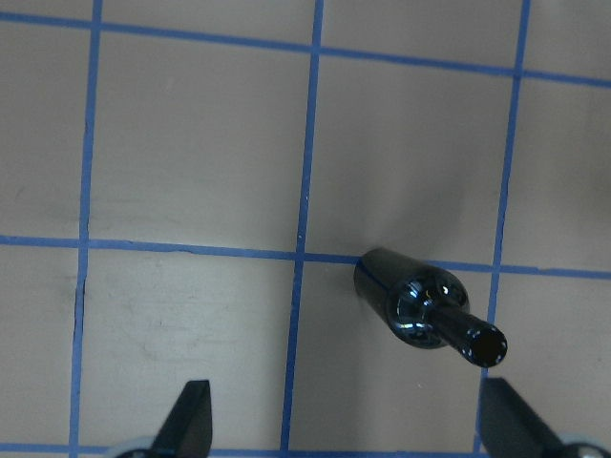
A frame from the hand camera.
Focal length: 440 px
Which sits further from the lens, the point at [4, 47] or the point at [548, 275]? point at [548, 275]
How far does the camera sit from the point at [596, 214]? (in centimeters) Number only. 55.2
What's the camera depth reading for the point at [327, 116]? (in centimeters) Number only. 51.2
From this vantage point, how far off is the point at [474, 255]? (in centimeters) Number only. 54.0
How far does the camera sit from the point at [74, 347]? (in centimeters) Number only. 49.9
